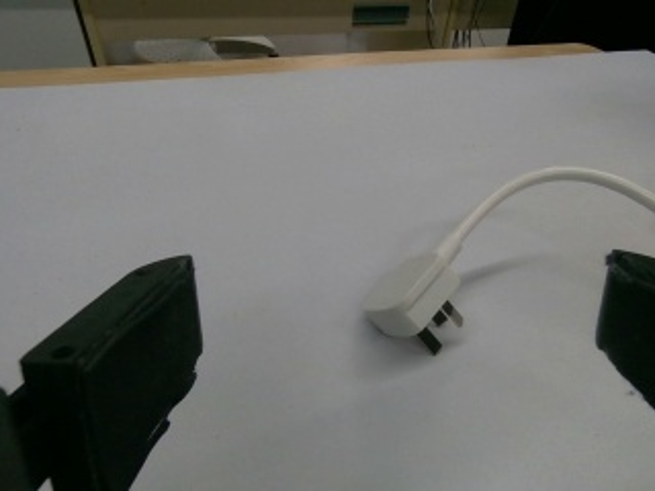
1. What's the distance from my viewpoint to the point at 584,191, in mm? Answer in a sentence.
The point at 584,191 is at a depth of 311 mm.
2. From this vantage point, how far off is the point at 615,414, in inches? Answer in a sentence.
Measured from the camera, the point at 615,414 is 7.1 in away.
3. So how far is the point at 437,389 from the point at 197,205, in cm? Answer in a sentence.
The real-world distance between the point at 437,389 and the point at 197,205 is approximately 17.3 cm.
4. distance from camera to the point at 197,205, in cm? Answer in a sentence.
The point at 197,205 is at a depth of 27.1 cm.
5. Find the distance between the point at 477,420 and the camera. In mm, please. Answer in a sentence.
The point at 477,420 lies at roughly 176 mm from the camera.
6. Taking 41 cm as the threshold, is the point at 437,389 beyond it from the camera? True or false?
False.
